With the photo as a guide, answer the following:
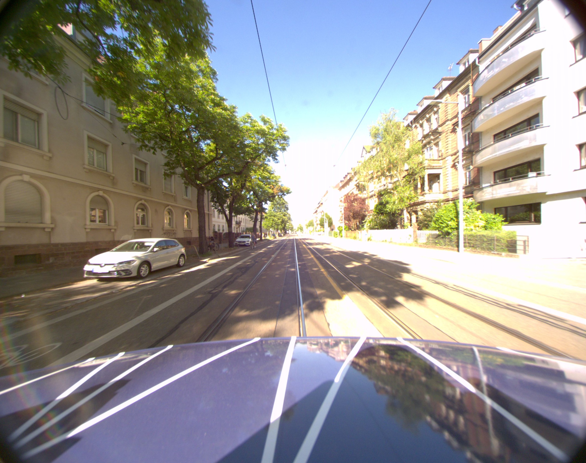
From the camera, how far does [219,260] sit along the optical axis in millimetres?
13075

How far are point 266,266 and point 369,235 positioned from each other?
20004mm

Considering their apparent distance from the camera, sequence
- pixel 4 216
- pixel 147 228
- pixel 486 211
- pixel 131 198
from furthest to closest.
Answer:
pixel 486 211 → pixel 147 228 → pixel 131 198 → pixel 4 216

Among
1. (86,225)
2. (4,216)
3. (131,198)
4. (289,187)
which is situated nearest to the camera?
(4,216)

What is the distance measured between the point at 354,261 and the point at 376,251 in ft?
18.3

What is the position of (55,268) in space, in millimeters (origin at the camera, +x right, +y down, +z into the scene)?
(-10280, 1466, 8858)

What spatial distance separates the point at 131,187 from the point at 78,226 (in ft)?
13.9

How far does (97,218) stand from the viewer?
36.7 feet

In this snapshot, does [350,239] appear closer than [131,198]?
No

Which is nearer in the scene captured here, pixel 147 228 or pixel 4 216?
pixel 4 216

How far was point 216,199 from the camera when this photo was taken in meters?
21.0

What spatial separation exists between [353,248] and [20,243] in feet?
63.8

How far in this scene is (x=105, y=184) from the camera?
11428 mm

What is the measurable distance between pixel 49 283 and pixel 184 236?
493 inches

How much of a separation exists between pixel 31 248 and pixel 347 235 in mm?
35908

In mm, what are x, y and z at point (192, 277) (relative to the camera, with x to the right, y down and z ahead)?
(-4041, 1747, 8182)

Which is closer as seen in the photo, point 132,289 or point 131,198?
point 132,289

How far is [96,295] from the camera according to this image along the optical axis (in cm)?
604

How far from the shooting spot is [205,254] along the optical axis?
13.7 meters

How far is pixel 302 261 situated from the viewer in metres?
11.4

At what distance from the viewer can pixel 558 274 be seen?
6.81m

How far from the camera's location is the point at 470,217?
1221 centimetres

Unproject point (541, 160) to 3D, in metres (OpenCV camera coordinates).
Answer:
(15.41, -4.56, 12.81)
